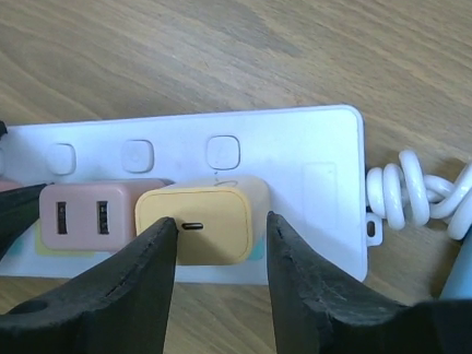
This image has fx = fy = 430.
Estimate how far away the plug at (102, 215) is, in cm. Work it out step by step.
Actual size: about 2.5 cm
Edges: (101, 183), (104, 251)
Size in the image = sqrt((104 - 101)^2 + (251 - 183)^2) = 68 px
Distance from the camera = focal length * actual size / size in the image = 430 * 2.5 / 68 = 15.8 cm
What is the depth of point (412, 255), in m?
0.21
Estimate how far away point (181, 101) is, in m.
0.23
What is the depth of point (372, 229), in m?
0.21
